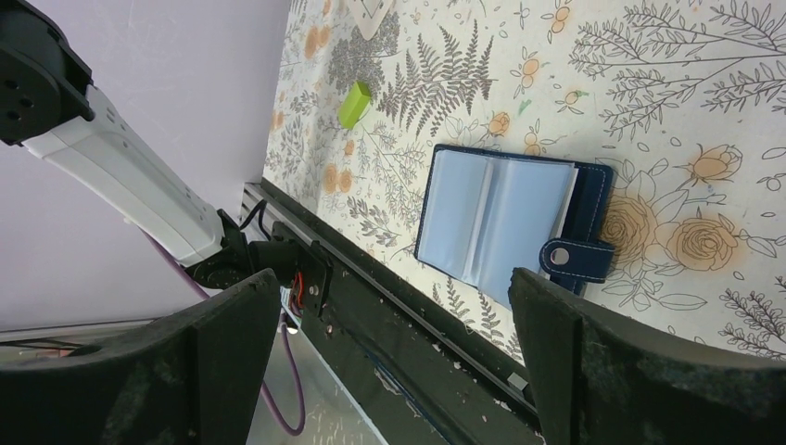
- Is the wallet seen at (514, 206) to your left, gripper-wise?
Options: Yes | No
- No
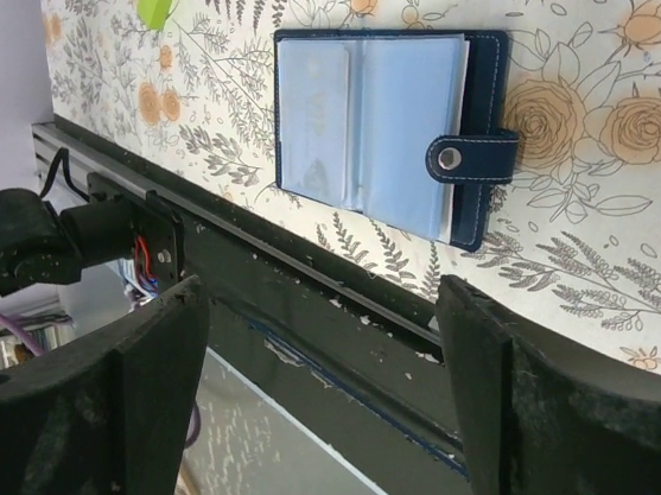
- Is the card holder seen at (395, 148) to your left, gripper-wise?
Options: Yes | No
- No
